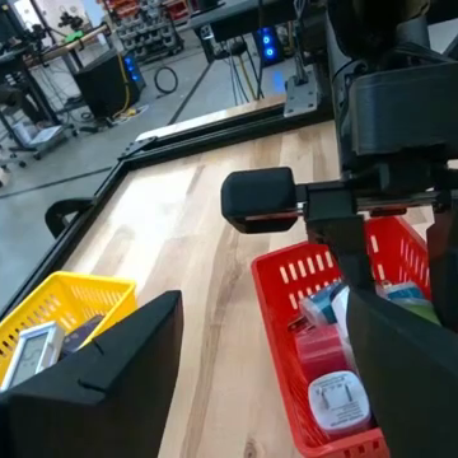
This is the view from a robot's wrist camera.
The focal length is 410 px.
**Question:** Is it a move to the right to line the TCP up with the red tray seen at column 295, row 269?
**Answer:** yes

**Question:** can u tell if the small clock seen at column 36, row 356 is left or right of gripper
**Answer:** left

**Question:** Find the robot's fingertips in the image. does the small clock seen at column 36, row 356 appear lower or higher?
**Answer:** lower

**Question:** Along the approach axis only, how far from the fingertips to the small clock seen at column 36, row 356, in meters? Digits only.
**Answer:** 0.151

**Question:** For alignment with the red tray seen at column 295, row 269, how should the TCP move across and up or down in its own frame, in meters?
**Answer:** 0.034 to the right, 0.065 down

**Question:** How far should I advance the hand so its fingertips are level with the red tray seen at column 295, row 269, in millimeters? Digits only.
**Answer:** 162

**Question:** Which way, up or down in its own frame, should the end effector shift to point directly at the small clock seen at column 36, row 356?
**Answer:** down

